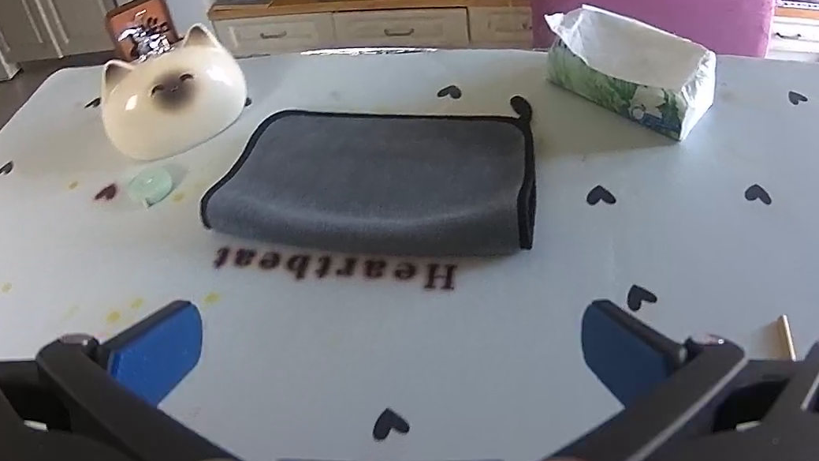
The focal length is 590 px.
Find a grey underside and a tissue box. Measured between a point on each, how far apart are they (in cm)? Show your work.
Grey underside: at (355, 184), depth ≈ 55.0 cm
Tissue box: at (635, 70), depth ≈ 53.9 cm
Offset across the image ≈ 29.5 cm
Depth offset = 55.0 - 53.9 = 1.1 cm
Total distance = √(offset across the image² + depth offset²) = √(29.5² + 1.1²) = 29.5 cm
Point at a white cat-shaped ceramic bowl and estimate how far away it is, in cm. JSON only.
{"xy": [167, 102], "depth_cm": 60.7}
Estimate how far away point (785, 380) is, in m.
0.070
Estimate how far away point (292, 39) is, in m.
2.167
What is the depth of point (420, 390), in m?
0.395
